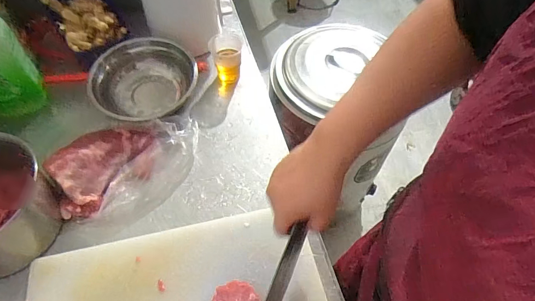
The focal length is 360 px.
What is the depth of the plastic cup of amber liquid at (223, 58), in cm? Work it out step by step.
Edge pixels: (219, 33), (235, 82)
Real size: about 9.9 cm
Size in pixels = sqrt((235 - 219)^2 + (82 - 33)^2) = 52 px
Distance = focal length * real size / size in pixels = 360 * 9.9 / 52 = 68.5 cm
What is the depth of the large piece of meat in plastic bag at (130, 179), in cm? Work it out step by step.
Edge pixels: (45, 174), (197, 141)
Real size: about 24.6 cm
Size in pixels = sqrt((197 - 45)^2 + (174 - 141)^2) = 156 px
Distance = focal length * real size / size in pixels = 360 * 24.6 / 156 = 56.8 cm
